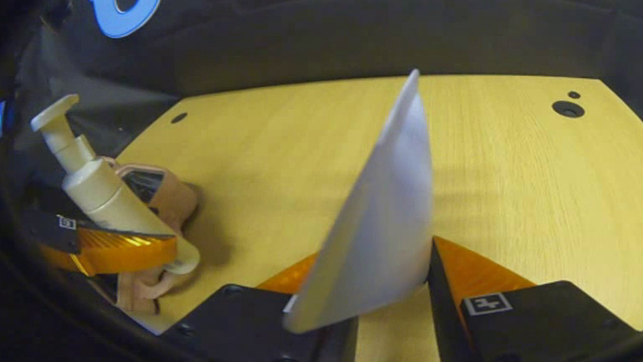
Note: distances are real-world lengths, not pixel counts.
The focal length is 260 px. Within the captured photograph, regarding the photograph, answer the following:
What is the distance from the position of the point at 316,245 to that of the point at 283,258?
1.58 inches

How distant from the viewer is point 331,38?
39.7 centimetres

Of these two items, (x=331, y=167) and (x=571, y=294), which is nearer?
(x=571, y=294)

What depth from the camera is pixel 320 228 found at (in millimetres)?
264

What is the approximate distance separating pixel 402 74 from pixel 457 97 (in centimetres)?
14.2

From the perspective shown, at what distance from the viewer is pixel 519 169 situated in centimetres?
22.1

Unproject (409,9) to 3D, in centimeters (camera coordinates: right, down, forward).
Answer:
(12.1, -31.3, 29.8)

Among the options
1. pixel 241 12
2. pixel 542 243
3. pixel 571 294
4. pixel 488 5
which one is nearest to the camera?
pixel 571 294

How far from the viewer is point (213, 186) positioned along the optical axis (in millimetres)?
369

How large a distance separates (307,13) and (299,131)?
247 millimetres

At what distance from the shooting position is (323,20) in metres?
0.36

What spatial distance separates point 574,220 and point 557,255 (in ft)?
0.17

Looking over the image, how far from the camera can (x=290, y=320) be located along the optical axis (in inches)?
2.78

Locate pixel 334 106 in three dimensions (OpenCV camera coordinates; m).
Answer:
(0.018, -0.142, 0.416)

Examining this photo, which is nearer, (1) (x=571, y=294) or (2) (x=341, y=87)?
(1) (x=571, y=294)

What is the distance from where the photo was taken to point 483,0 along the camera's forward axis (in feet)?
0.74

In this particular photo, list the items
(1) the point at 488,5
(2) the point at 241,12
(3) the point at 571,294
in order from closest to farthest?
(3) the point at 571,294
(1) the point at 488,5
(2) the point at 241,12

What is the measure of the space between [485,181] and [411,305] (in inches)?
6.66

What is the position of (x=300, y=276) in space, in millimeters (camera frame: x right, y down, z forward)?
(-13, 50, 109)

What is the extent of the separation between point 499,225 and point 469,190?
2.24 inches

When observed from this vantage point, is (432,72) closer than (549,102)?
No

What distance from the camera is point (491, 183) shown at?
0.23 meters

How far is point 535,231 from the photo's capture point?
172 mm
